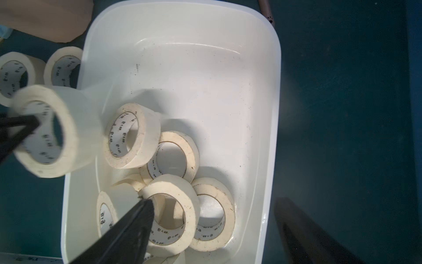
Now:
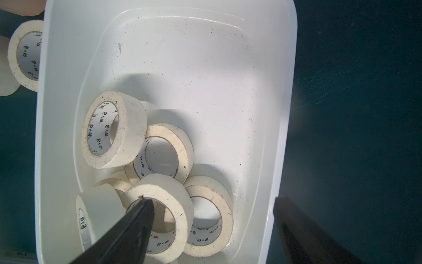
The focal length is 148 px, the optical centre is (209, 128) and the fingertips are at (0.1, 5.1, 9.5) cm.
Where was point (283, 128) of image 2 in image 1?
[273, 131]
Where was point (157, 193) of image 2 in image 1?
[170, 189]
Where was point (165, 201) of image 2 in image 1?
[177, 196]
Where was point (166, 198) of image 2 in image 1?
[178, 193]
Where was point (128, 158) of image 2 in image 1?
[144, 160]
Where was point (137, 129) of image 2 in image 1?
[153, 135]
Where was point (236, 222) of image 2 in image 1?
[238, 220]
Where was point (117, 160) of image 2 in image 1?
[136, 161]
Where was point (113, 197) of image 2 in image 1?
[132, 192]
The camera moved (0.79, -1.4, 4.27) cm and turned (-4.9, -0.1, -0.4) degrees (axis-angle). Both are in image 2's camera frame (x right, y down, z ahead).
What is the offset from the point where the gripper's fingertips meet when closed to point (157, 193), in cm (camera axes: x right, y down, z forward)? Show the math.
Same point in image 1: (170, 189)
Lens distortion: small
Without the rotation = (170, 189) rotated by (4.9, 0.1, 0.4) degrees = (171, 174)
Parallax in y = 174 - 193 = -19 px
Pixels from centre = 174 - 128 = 46 px
Depth = (focal length * move down - pixels from centre * move ahead) / parallax = (148 * (-1.4) - 46 * 4.27) / (-19) = (-207.2 - 196.42) / (-19) = -403.62 / (-19) = 21.2 cm
Right of the camera ≈ -7.5 cm
Down from the camera ≈ 8.7 cm
Offset = (right, down, depth) - fingertips = (-7.5, 8.7, 21.2) - (0.1, 5.1, 9.5) = (-7.6, 3.6, 11.7) cm
Between the fingers? no
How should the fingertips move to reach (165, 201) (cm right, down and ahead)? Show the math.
Same point in image 1: (177, 196)
Lens distortion: small
Without the rotation = (177, 196) rotated by (4.9, 0.1, 0.4) degrees = (178, 181)
Parallax in y = 181 - 201 = -20 px
Pixels from centre = 181 - 128 = 53 px
Depth = (focal length * move down - pixels from centre * move ahead) / parallax = (148 * (-1.4) - 53 * 4.27) / (-20) = (-207.2 - 226.31) / (-20) = -433.51 / (-20) = 21.7 cm
Right of the camera ≈ -6.5 cm
Down from the camera ≈ 10.0 cm
Offset = (right, down, depth) - fingertips = (-6.5, 10.0, 21.7) - (0.1, 5.1, 9.5) = (-6.6, 4.9, 12.2) cm
Between the fingers? no
